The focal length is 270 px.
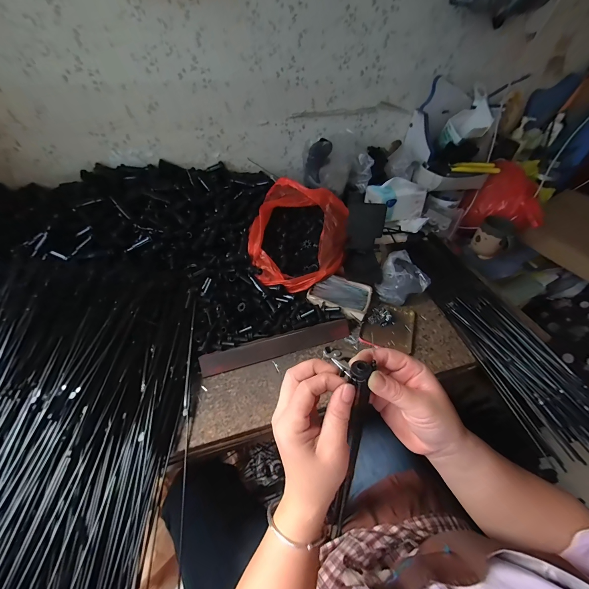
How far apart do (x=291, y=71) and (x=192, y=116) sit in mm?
263

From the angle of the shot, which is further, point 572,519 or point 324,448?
point 572,519

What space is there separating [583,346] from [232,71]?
1.474 m

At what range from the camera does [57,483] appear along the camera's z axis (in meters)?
0.328

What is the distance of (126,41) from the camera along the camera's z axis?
545mm

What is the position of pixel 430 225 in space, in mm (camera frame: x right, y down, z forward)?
(390, -197, 785)

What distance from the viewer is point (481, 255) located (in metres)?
0.827

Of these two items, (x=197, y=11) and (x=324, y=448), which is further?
(x=197, y=11)

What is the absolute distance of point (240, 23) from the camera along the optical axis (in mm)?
576

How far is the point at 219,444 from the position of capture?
422mm

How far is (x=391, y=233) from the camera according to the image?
76.7cm

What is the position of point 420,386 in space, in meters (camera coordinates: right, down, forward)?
(0.118, 0.086, 0.255)

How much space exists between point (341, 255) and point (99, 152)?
2.088 feet

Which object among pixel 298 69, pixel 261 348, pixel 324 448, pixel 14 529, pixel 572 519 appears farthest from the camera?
pixel 298 69

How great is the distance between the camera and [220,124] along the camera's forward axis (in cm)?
69.4

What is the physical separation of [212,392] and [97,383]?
0.539 ft

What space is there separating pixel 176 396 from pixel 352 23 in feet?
2.851

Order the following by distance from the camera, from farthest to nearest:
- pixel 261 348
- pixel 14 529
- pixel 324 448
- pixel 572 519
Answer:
pixel 261 348, pixel 14 529, pixel 572 519, pixel 324 448

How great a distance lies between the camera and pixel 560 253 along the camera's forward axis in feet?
2.627

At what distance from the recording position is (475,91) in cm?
78.5

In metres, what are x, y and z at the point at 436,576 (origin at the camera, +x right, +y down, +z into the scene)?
(0.110, 0.220, 0.213)

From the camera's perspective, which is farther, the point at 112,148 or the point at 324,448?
the point at 112,148

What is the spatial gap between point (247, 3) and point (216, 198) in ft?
1.283
